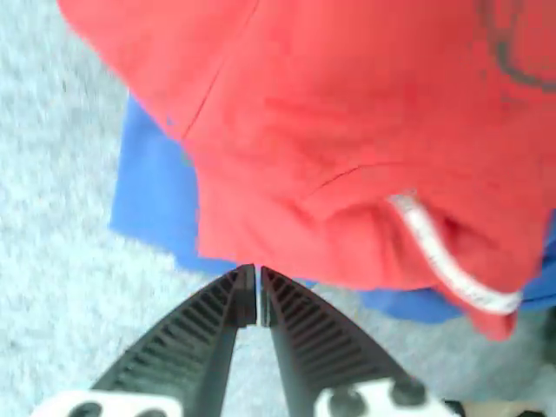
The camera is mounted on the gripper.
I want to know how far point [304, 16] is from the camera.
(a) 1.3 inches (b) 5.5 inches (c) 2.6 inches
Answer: b
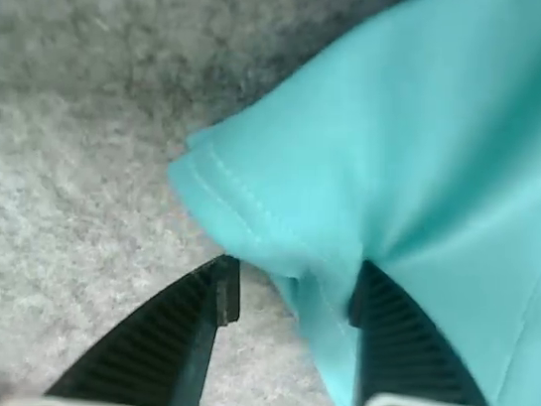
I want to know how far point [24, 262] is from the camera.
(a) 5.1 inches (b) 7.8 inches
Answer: a
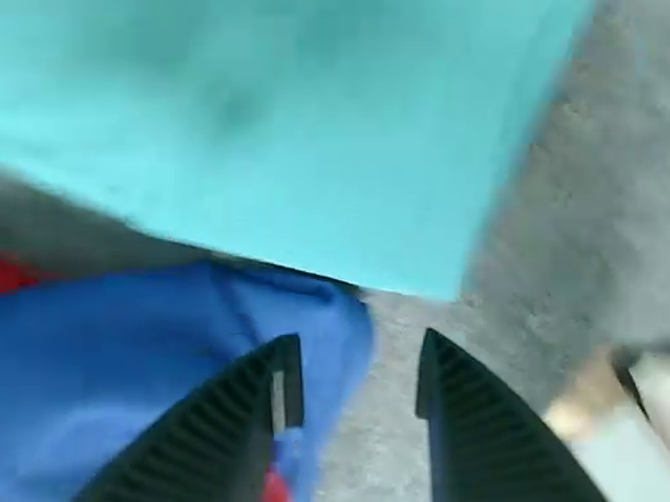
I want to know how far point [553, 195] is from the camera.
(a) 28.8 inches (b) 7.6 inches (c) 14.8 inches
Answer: b
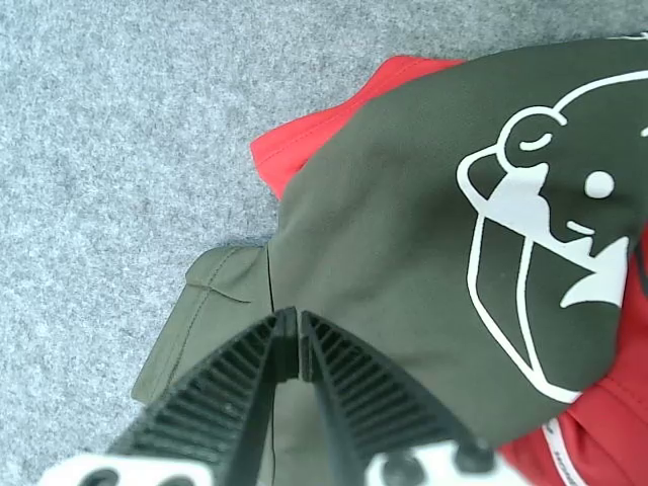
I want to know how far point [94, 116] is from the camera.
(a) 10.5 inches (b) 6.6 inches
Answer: a
